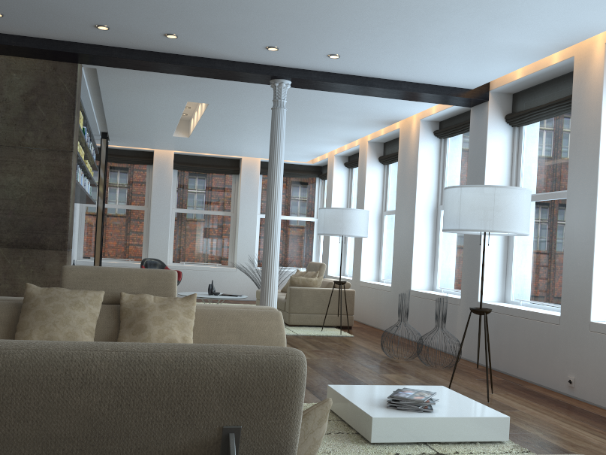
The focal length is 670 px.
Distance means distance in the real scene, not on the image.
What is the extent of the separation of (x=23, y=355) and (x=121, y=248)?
12959 millimetres

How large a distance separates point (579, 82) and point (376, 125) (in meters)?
3.99

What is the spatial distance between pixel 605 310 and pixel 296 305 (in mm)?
4795

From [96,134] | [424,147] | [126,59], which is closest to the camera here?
[126,59]

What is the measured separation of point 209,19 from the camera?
5.53m

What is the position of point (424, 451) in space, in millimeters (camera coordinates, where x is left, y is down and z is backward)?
(-693, 1275, -3782)

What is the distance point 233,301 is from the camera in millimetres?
13707

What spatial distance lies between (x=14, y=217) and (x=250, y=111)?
12.2ft

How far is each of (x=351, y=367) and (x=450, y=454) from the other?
2.83m

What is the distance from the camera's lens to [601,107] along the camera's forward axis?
5.68m

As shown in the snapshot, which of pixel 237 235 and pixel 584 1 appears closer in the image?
pixel 584 1

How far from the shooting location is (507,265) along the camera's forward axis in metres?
7.47

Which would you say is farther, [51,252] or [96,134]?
[96,134]

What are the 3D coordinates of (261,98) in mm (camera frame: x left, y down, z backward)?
(520, -1608, -8386)

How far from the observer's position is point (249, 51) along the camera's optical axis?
21.0 feet

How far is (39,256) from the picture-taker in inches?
261

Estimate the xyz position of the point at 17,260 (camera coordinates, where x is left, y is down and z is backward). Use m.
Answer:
(2.86, 0.33, -6.57)

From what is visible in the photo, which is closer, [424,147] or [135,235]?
[424,147]

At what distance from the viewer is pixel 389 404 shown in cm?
413

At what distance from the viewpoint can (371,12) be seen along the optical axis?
5.21 m

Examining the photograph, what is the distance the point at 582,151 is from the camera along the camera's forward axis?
5.87 m

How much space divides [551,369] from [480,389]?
0.72 m

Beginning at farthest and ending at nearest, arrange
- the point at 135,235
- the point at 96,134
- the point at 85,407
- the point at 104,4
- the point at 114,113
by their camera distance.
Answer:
the point at 135,235 > the point at 96,134 > the point at 114,113 > the point at 104,4 > the point at 85,407
